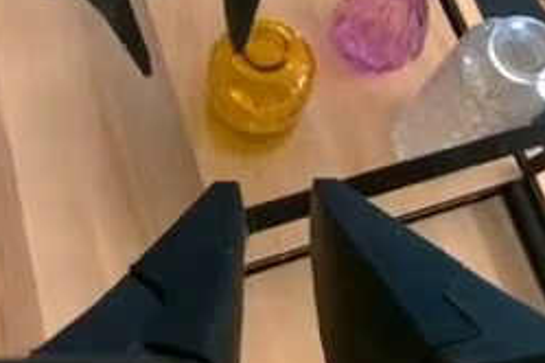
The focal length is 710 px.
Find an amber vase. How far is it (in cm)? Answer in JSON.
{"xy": [259, 77], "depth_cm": 37.6}
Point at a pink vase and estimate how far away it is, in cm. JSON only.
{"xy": [377, 18], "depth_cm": 41.8}
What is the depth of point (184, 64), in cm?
46.9
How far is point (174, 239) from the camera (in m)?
0.082
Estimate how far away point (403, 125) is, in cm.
44.2
